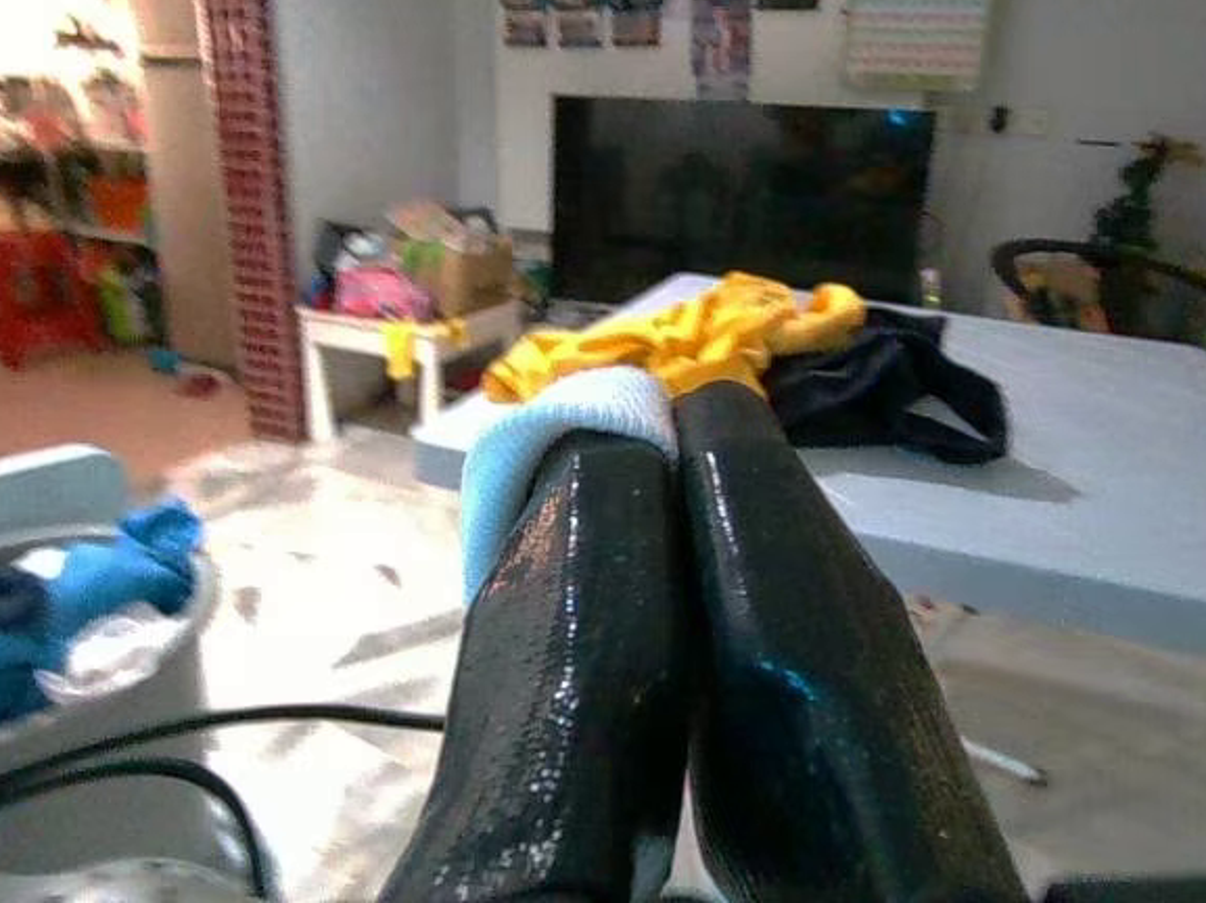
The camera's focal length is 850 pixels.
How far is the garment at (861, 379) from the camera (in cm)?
75.4
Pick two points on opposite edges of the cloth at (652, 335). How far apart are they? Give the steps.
Actual size ≈ 35.6 cm
Opposite edges: (521, 340), (856, 328)
Size in the image = sqrt((856 - 521)^2 + (340 - 328)^2) = 335 px
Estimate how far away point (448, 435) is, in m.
0.775
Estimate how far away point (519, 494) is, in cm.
7.6
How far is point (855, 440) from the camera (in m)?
0.787
